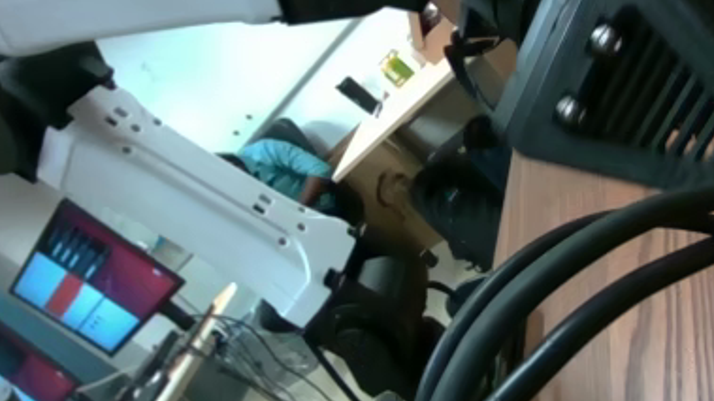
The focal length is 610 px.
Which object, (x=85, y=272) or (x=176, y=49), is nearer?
(x=85, y=272)

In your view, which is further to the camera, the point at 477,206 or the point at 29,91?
the point at 477,206

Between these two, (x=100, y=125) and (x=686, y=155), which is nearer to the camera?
(x=686, y=155)

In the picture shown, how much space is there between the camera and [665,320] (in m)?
0.370

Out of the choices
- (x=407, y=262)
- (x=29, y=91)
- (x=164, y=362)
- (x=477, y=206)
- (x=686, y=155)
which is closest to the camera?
(x=686, y=155)

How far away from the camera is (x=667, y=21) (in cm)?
13.5

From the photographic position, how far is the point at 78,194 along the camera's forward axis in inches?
15.23

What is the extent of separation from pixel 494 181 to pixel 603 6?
2390mm

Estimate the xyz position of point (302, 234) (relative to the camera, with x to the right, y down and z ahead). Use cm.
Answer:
(-3.4, 2.2, 39.7)

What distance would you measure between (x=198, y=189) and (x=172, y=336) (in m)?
1.520

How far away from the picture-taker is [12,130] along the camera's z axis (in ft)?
1.159

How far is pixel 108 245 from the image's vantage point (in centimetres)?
157.6

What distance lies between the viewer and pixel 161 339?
184.0 centimetres

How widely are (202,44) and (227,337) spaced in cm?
164.9

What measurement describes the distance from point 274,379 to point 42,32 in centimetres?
199.6

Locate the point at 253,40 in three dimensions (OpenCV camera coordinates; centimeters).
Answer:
(-47.9, -75.5, 294.2)

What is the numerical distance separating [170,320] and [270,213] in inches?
59.94

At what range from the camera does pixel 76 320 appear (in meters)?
1.718

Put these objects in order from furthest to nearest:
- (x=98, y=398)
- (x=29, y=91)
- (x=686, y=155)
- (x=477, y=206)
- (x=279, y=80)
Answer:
1. (x=279, y=80)
2. (x=477, y=206)
3. (x=98, y=398)
4. (x=29, y=91)
5. (x=686, y=155)

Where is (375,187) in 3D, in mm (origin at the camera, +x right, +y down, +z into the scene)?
(96, -62, 2874)

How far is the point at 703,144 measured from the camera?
135mm

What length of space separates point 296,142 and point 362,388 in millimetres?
2594

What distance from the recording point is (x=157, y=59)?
3133 millimetres
